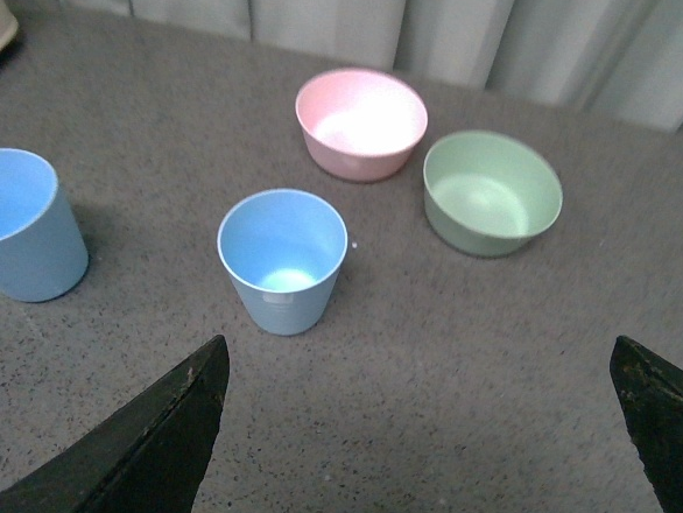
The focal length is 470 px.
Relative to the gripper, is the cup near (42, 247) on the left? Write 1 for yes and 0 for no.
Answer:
1
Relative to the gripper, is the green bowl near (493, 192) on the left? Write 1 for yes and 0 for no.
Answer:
0
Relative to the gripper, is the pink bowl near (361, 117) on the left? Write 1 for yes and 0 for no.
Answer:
1
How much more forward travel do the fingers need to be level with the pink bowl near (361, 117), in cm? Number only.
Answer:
40.0
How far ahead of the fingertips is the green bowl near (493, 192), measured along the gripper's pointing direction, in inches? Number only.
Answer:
12.9
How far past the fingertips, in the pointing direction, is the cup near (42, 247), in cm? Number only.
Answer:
16.4
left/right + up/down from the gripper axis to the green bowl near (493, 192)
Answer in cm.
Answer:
right by 10.3, down by 10.7
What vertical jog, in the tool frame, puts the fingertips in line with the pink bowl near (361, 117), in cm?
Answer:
down by 5.5
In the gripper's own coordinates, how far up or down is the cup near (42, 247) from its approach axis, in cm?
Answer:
down by 7.2
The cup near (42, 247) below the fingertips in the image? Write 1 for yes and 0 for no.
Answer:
0
